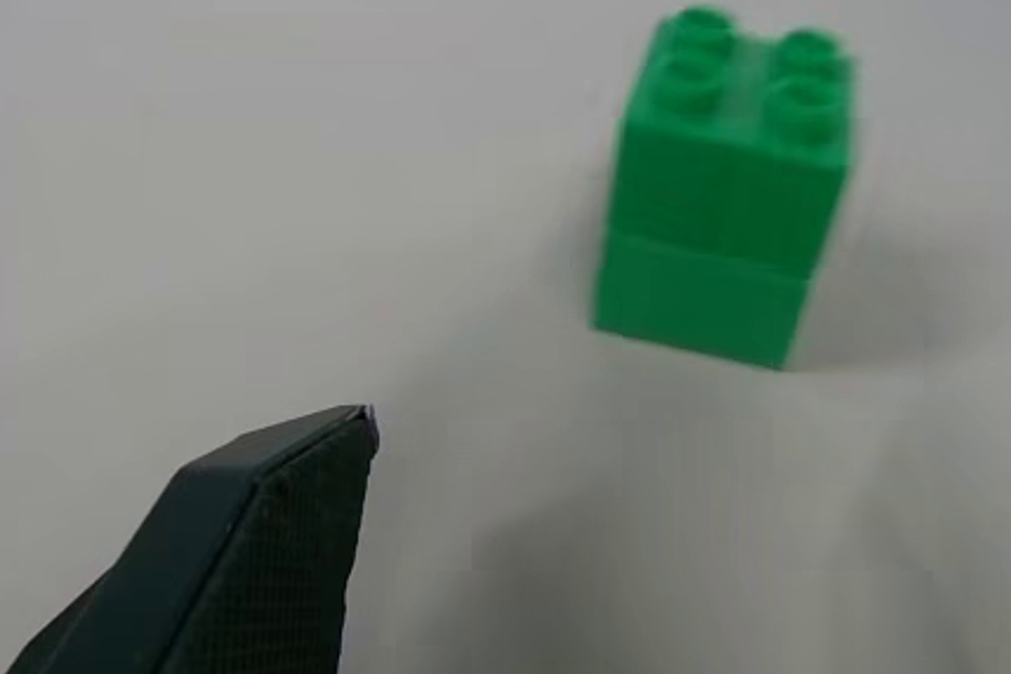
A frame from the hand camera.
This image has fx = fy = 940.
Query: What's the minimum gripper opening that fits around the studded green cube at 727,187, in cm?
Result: Around 3.1 cm across.
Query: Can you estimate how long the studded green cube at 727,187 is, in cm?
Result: Looks like 5.0 cm.
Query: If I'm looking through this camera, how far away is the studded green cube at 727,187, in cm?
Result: About 13.0 cm.
